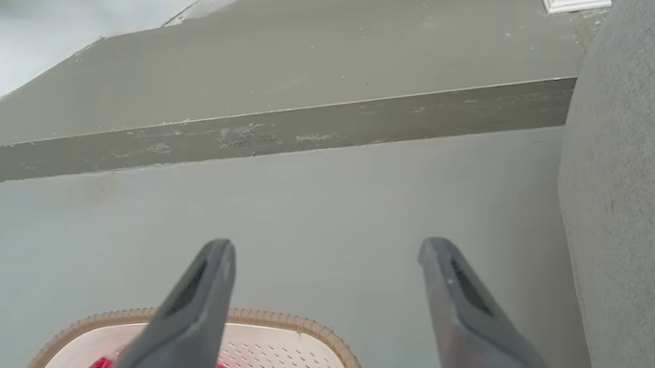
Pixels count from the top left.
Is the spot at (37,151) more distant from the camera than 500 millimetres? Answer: Yep
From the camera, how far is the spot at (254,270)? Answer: It's about 55.3 centimetres away.
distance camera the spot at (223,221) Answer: The depth is 61.1 centimetres.
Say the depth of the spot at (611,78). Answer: The camera is 30.3 centimetres from the spot at (611,78).
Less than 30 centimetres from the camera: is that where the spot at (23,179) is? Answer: Nope
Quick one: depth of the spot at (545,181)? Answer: It's 54.3 centimetres away.
